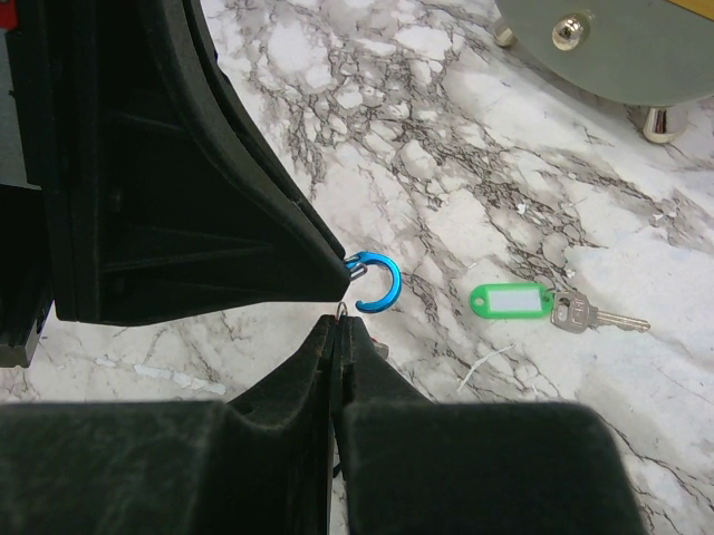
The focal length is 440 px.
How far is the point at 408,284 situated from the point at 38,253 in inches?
7.97

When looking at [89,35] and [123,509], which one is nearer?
[123,509]

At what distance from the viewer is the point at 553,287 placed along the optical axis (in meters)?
0.266

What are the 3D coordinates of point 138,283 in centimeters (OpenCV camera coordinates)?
(-6.5, 0.4, 12.8)

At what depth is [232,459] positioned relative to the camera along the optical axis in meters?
0.034

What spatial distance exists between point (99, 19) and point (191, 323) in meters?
0.233

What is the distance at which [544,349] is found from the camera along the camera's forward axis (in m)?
0.249

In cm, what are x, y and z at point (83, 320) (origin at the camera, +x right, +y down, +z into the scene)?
(-7.4, 1.4, 11.6)

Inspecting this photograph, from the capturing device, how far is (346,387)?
8.6cm

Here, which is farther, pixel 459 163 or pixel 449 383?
pixel 459 163

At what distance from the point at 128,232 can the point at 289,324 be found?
6.53 inches

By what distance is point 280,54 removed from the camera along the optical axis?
1.348ft

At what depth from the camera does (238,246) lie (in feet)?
0.416

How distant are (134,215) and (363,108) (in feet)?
0.927

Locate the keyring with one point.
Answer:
[343, 310]

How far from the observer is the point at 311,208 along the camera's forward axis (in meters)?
0.145

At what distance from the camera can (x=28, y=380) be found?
0.273 metres

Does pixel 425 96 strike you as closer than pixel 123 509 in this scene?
No
